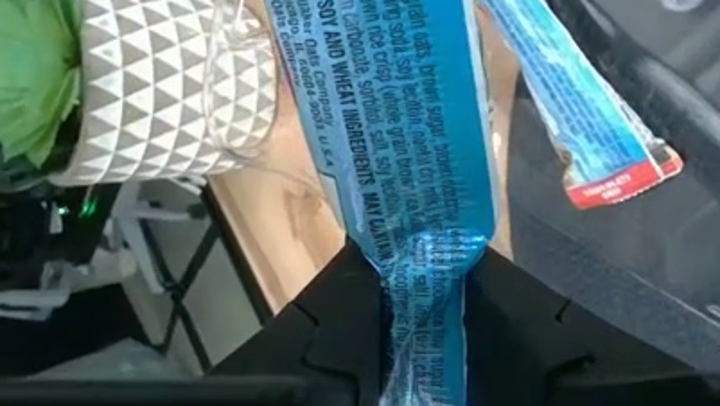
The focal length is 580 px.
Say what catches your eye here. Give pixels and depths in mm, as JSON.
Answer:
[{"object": "blue granola bar", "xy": [370, 36], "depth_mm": 83}]

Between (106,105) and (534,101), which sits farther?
(106,105)

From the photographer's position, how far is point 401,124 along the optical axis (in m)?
0.09

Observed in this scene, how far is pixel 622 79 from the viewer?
22.3cm

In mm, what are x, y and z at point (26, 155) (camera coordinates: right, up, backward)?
(-187, 27, -327)

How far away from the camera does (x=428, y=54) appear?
0.08 metres

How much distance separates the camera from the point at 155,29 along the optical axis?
330 millimetres

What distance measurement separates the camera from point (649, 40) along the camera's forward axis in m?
0.21

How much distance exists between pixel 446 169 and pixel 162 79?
0.922ft

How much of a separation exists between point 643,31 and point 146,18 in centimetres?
25.9

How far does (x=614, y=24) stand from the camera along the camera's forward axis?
223 millimetres

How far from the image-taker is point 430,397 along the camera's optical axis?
9.6cm

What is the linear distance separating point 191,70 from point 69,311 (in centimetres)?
232.9

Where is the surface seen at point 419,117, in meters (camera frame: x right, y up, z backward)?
(0.009, 0.013, -0.086)

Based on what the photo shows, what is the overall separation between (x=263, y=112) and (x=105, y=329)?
2322 millimetres

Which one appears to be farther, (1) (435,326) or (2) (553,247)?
(2) (553,247)

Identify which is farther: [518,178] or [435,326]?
[518,178]

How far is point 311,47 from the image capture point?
85 mm
